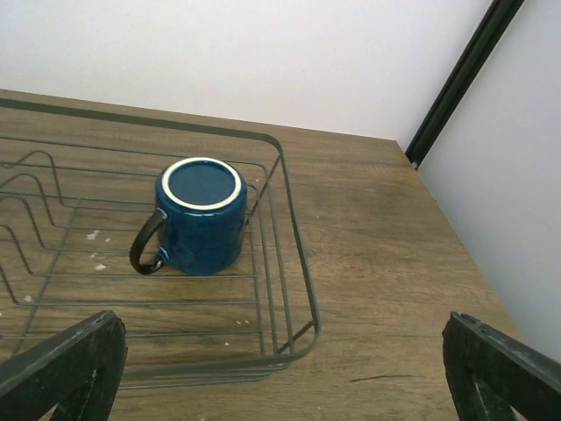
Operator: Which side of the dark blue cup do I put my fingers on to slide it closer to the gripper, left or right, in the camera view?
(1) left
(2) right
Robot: (1)
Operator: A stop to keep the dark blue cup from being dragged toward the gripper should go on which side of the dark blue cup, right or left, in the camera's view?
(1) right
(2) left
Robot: (1)
